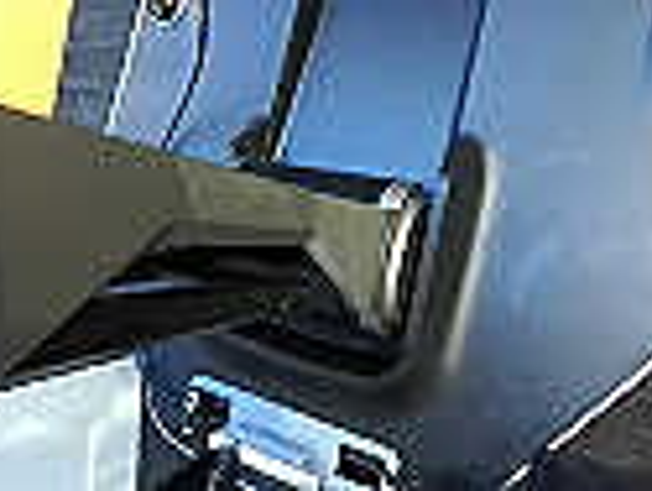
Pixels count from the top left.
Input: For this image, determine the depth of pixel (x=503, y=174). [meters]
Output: Pixel (x=503, y=174) sits about 0.388 meters away.
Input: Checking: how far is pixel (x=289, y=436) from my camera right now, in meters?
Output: Depth: 0.424 meters.
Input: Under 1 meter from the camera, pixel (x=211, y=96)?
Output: Yes.
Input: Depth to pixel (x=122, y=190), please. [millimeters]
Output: It's about 136 millimeters away.
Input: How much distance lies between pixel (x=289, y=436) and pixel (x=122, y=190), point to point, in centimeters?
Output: I'd say 35.0 centimeters.
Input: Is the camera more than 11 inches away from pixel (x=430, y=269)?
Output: Yes.
